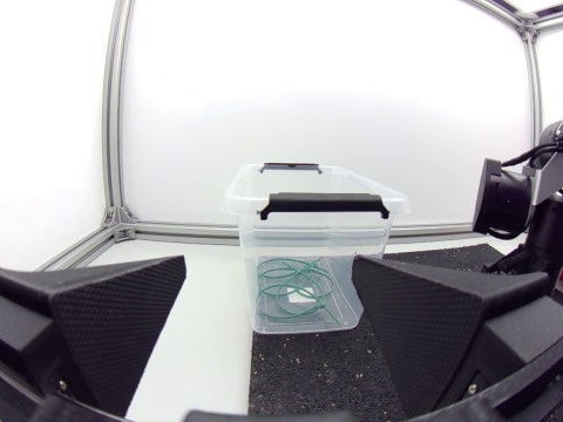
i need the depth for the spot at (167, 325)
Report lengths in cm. ~31.6 cm
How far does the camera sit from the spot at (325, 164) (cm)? ~61.3 cm
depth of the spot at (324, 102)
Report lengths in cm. ~57.3 cm
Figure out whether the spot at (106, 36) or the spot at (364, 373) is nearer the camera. The spot at (364, 373)
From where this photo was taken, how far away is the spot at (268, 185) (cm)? ~50.1 cm
